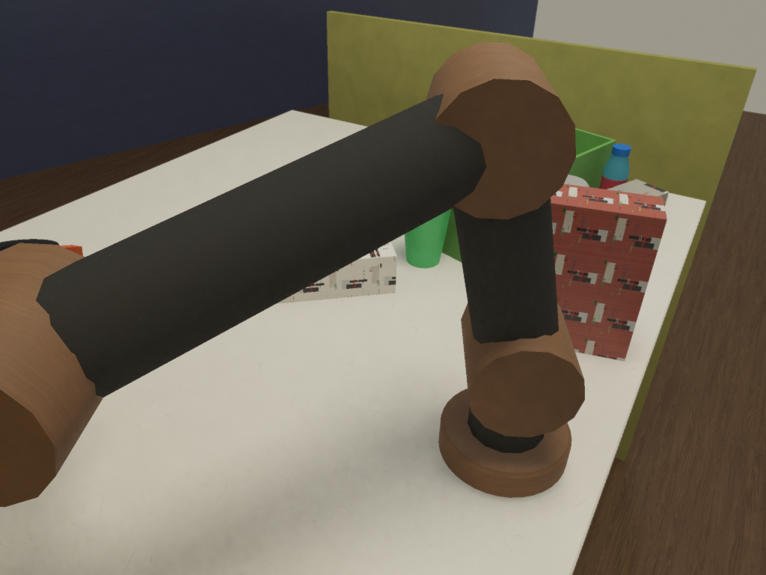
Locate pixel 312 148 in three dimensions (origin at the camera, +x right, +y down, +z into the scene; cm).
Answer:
(-15.7, -30.8, 139.8)

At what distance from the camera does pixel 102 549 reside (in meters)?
0.561

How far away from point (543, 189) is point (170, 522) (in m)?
0.446

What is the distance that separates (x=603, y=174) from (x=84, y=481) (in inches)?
36.27

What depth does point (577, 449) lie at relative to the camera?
2.208ft

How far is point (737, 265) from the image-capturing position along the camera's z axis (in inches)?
110.18

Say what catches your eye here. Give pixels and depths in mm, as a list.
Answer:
- box (604, 263): 737 mm

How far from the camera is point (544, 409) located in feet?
1.852

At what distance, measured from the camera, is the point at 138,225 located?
107.5 centimetres

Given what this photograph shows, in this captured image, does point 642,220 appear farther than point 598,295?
No

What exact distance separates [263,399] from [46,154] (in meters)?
3.365

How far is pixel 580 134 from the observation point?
46.45 inches

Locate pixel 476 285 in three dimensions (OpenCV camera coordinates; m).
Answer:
(0.079, -0.002, 0.533)

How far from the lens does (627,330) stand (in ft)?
2.540

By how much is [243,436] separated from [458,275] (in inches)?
16.95

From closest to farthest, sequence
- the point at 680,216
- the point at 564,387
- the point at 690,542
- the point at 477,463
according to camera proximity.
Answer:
1. the point at 564,387
2. the point at 477,463
3. the point at 680,216
4. the point at 690,542

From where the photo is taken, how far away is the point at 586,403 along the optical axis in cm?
73.4

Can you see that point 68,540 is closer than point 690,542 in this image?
Yes
